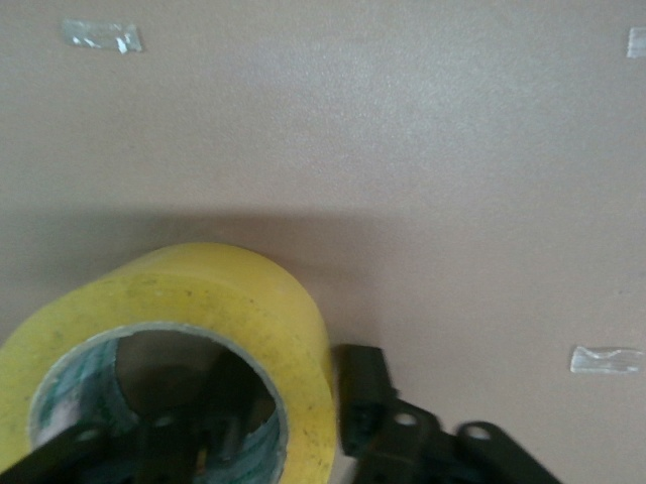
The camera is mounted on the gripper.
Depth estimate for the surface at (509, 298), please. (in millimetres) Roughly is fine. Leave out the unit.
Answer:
164
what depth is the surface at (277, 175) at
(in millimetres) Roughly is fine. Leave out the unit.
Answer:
153
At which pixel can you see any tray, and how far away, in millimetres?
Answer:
Not visible.
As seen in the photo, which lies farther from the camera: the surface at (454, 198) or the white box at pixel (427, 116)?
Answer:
White box not found.
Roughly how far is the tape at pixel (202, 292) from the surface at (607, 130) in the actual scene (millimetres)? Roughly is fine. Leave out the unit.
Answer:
162
